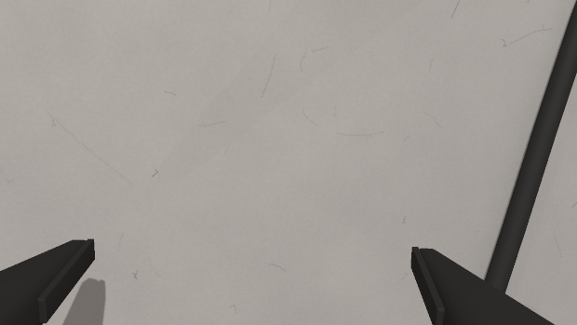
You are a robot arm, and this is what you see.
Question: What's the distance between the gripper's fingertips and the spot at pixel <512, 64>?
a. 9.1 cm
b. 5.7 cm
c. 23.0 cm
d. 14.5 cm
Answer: a.

